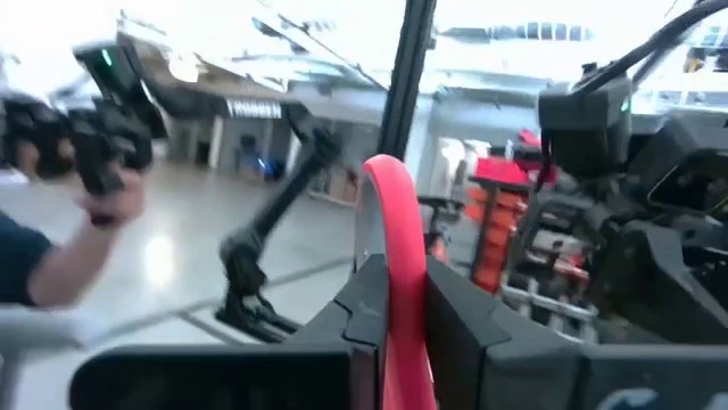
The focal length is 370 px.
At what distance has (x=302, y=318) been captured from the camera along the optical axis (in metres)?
2.605

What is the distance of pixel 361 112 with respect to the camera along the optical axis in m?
5.380

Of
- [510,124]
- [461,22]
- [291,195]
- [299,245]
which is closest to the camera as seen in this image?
[291,195]

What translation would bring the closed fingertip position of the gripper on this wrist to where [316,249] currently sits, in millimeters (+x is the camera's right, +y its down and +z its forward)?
(-561, 464, 4029)

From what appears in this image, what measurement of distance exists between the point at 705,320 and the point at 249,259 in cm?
61.0

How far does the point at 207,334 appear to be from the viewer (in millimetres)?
2152

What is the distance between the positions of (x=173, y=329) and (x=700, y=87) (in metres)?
5.019

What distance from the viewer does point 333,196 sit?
6.071m

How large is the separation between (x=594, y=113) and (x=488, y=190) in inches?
87.84

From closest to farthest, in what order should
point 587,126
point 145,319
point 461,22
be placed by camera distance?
1. point 587,126
2. point 145,319
3. point 461,22

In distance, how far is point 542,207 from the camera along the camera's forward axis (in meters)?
0.220

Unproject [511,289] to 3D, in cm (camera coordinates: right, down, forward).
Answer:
(78.1, 44.4, 196.2)

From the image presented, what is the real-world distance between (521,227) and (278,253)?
12.210 feet

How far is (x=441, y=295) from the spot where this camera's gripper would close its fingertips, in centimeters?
3.2

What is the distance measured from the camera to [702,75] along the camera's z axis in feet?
11.557

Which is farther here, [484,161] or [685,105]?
[685,105]

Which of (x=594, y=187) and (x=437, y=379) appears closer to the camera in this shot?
(x=437, y=379)

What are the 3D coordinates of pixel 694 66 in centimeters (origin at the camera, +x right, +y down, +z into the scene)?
(318.8, -136.0, 352.3)

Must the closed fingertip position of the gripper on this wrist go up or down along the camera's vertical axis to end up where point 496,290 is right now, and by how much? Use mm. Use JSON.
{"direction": "down", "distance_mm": 491}

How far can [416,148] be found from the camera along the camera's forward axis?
526.1 centimetres

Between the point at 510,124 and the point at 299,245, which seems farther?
the point at 510,124

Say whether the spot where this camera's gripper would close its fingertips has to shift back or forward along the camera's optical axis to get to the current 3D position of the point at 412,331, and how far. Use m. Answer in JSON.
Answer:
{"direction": "back", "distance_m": 0.019}

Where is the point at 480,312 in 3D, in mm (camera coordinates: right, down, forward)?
(21, 20, 68)

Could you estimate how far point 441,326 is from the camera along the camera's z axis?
78 millimetres

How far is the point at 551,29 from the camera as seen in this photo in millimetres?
3380

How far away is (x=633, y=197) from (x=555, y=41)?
3.980 metres

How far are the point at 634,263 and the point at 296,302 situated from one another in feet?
9.225
